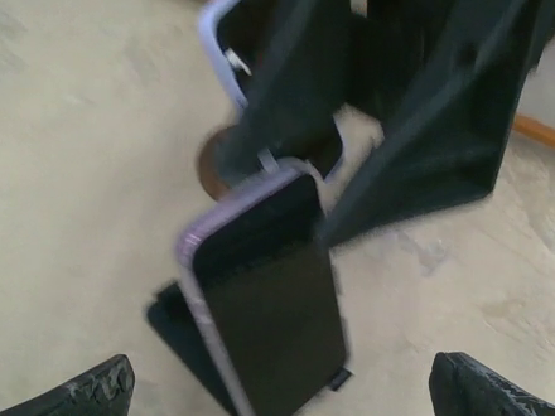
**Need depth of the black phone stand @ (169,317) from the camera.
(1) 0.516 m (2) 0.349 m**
2

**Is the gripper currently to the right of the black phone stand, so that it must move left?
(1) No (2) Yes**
2

